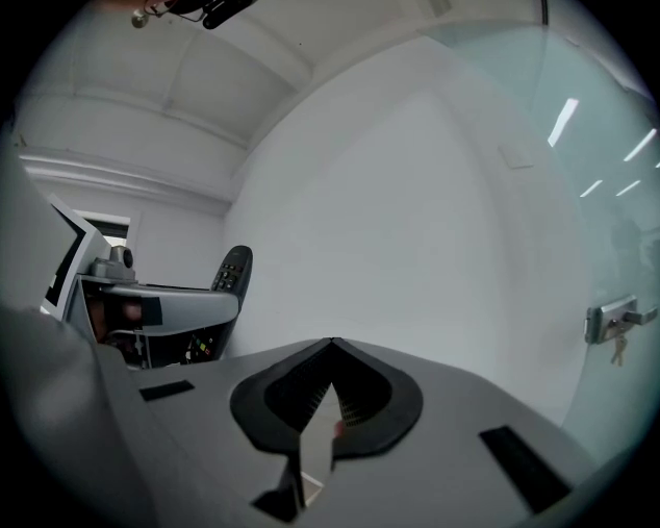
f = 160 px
camera range to the surface at x=462, y=243 ... 33 cm
relative depth the surface at x=250, y=176 wrt the remote located at x=233, y=270 ... 105 cm
greater camera distance (the surface at x=216, y=149, the surface at x=204, y=302) ... The surface at x=216, y=149
depth gap the surface at x=200, y=242 vs the surface at x=252, y=167 ... 23 cm
